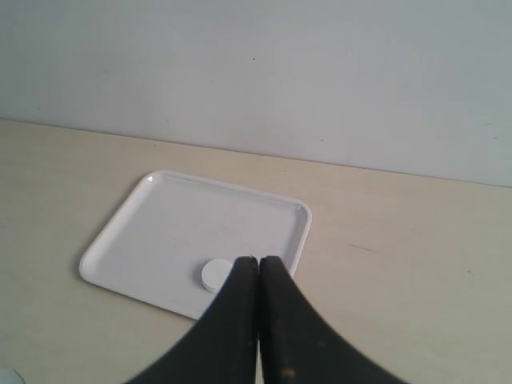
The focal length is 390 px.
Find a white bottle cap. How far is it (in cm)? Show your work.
Location: (216, 271)
Edge pixels: (206, 288), (222, 259)
Apparent size = sqrt((222 - 206)^2 + (288 - 259)^2) = 33 px
Actual size: about 4.2 cm
Depth = focal length * actual size / apparent size = 390 * 4.2 / 33 = 49.6 cm
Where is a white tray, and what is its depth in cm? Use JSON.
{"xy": [180, 220], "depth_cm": 56.7}
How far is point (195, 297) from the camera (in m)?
0.480
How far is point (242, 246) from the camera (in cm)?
52.8
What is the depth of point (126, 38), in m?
0.563
